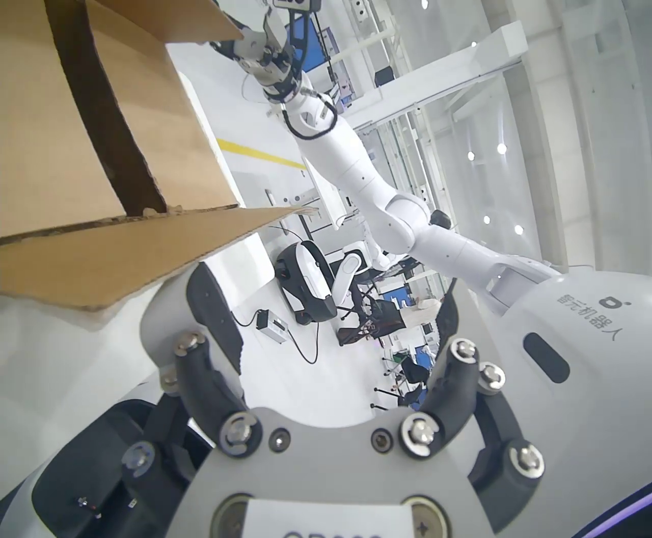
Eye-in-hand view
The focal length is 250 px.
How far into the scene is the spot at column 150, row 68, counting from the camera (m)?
It's roughly 0.263 metres from the lens.
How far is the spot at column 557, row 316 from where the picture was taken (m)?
Around 0.250 metres.
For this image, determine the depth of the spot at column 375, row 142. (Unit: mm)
The depth is 5809 millimetres.
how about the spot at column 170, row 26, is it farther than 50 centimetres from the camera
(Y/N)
N
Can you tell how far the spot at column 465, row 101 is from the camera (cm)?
The depth is 492.2 centimetres.
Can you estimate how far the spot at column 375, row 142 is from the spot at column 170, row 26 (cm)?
I'd say 631.0 centimetres.
